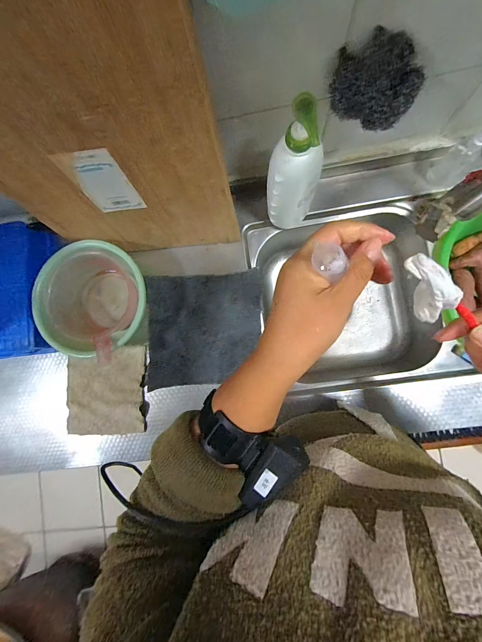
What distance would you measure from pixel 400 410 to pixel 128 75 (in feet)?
2.253

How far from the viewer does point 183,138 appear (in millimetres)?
373

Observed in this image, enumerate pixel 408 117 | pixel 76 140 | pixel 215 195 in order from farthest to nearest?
pixel 408 117, pixel 215 195, pixel 76 140

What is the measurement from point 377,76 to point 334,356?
0.600m

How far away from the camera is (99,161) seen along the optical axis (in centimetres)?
40.6

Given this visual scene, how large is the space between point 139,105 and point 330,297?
30.2 centimetres

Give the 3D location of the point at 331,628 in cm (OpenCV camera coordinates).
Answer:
(5.5, 18.6, 18.2)

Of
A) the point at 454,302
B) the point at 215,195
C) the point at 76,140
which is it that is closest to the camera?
the point at 454,302

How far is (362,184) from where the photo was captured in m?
0.674

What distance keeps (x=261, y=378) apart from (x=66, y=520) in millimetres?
1850

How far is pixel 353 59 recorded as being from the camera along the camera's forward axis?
366 millimetres

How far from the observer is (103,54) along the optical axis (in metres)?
0.279

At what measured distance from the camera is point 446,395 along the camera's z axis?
0.592m

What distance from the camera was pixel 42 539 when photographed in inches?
58.46

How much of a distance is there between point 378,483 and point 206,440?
7.11 inches

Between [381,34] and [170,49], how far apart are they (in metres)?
0.256

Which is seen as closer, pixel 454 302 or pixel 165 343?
pixel 454 302

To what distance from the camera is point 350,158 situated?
2.027 feet

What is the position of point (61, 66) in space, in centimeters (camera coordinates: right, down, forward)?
(-17.2, -24.4, 28.8)

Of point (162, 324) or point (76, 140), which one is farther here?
point (162, 324)

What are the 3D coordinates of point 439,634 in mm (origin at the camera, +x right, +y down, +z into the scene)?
(115, 181, 173)

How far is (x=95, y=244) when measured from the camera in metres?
0.587

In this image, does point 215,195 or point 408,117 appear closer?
point 215,195
